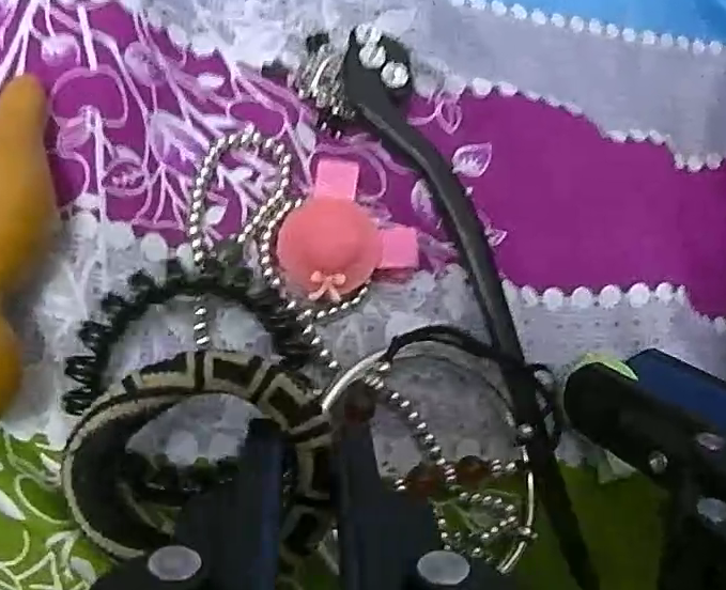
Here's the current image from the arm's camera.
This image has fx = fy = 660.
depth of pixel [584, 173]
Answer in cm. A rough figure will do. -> roughly 20 centimetres
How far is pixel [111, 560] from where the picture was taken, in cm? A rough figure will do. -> roughly 12 centimetres
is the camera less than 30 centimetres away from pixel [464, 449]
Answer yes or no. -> yes
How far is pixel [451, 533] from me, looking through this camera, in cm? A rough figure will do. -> roughly 15 centimetres
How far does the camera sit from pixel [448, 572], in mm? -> roughly 79 millimetres
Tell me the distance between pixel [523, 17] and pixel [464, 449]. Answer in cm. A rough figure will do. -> roughly 16 centimetres
